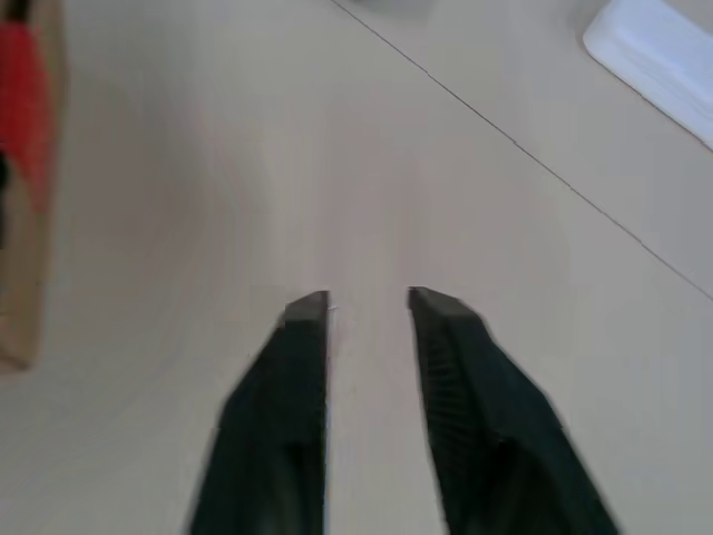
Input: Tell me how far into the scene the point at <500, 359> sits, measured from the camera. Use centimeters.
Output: 7 cm.
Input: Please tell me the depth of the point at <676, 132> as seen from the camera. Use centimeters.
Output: The camera is 35 cm from the point at <676, 132>.
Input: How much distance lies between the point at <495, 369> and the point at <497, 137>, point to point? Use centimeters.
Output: Close to 25 cm.
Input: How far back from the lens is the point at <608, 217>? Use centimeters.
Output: Approximately 29 cm.
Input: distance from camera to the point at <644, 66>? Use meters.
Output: The camera is 0.34 m from the point at <644, 66>.
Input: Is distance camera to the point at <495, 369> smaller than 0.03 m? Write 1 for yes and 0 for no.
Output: 0
